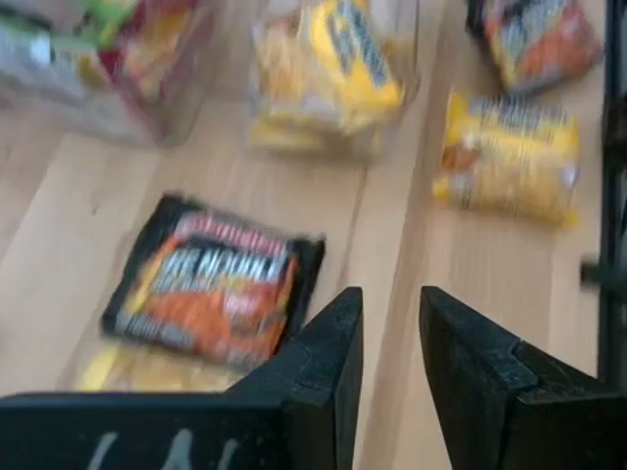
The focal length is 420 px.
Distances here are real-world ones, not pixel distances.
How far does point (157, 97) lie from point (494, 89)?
1.065ft

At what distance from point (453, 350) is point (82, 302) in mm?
361

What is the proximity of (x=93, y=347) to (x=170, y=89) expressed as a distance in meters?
0.229

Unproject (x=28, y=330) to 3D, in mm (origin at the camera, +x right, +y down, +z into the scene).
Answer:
(-227, 77, 359)

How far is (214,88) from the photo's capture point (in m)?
0.430

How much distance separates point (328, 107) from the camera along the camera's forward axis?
13.45 inches

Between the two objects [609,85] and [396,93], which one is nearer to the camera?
[396,93]

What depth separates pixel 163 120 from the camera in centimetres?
39.3

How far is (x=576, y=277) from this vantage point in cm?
35.5

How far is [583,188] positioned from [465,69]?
170mm

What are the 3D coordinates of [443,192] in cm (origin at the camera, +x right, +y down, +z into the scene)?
(11.5, -3.7, 36.3)

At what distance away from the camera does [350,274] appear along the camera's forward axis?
36.4cm

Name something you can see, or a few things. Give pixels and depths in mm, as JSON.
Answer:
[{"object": "dark packet", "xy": [213, 277], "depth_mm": 336}]

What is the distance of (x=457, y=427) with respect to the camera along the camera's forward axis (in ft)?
0.251

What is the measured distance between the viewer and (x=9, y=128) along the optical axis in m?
0.421

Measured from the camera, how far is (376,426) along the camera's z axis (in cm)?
32.5

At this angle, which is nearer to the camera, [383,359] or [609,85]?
[383,359]

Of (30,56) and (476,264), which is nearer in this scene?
(30,56)
